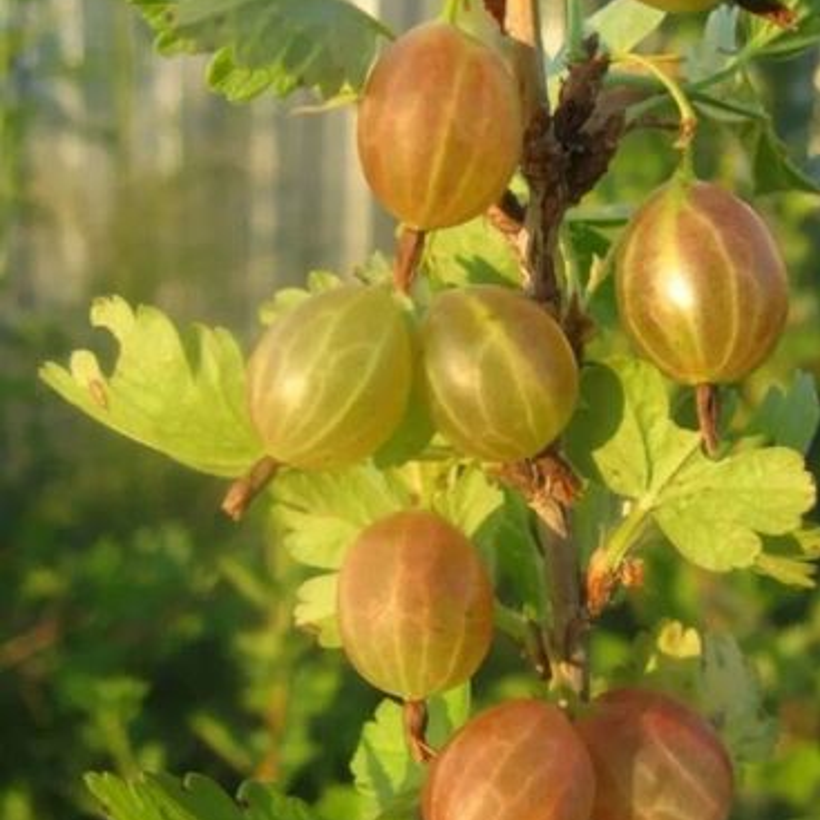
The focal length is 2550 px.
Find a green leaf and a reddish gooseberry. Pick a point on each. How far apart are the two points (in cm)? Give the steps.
Green leaf: at (237, 12), depth ~ 26.2 cm
Reddish gooseberry: at (439, 128), depth ~ 25.5 cm
Offset in the image plane ~ 2.4 cm
Depth offset = 26.2 - 25.5 = 0.7 cm
Total distance = sqrt(offset in the image plane**2 + depth offset**2) = sqrt(2.4**2 + 0.7**2) = 2.5 cm
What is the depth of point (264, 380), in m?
0.271
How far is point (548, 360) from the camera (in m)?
0.265
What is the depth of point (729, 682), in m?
0.313
